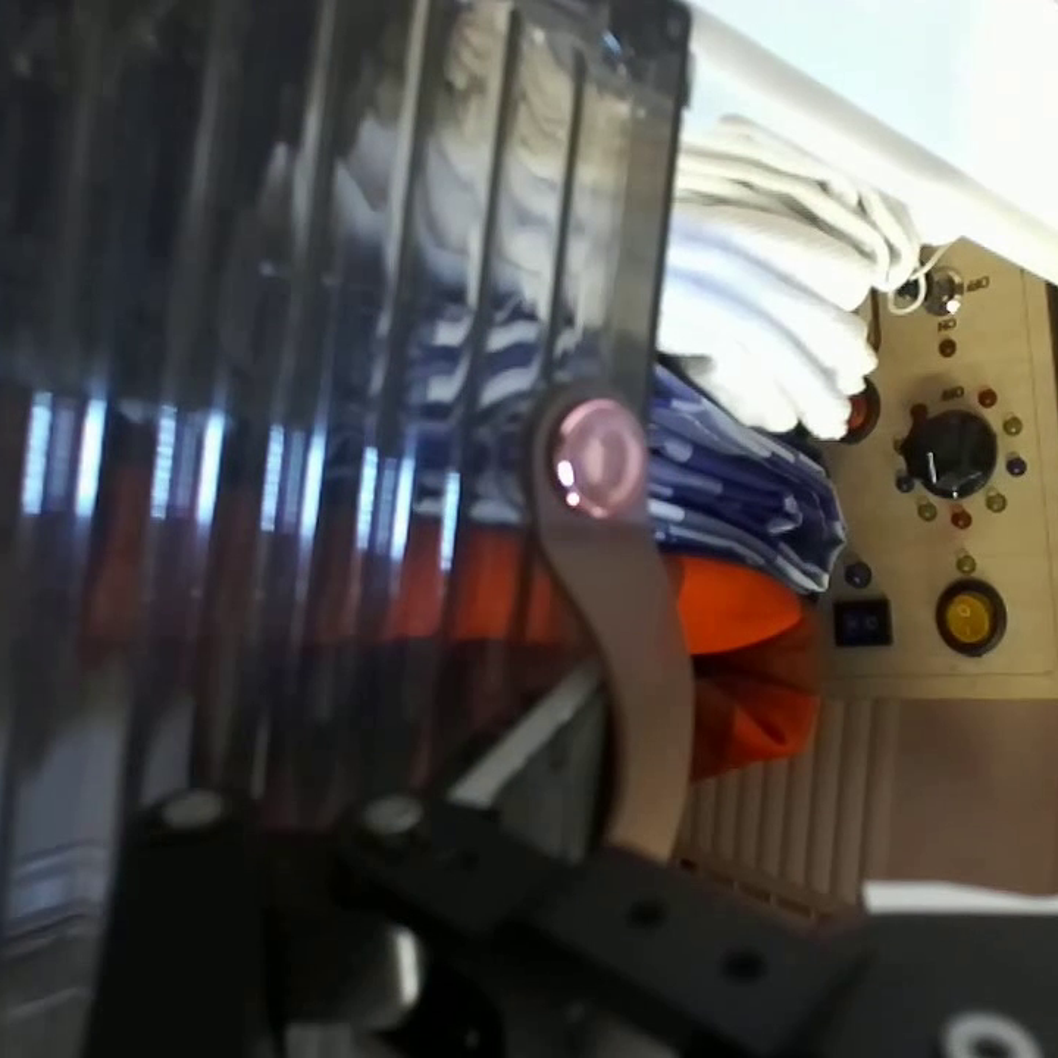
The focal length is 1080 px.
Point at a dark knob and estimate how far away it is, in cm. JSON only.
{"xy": [948, 450], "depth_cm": 33.7}
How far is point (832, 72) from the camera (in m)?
0.190
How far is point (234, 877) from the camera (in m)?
0.096
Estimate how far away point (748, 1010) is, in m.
0.080
